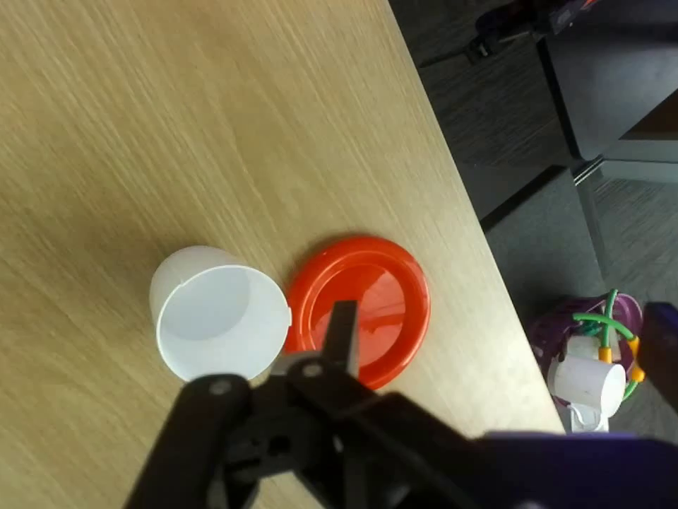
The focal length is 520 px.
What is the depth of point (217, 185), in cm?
35.4
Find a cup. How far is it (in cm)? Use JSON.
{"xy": [216, 301], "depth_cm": 35.9}
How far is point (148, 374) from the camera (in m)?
0.352
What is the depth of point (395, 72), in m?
0.408
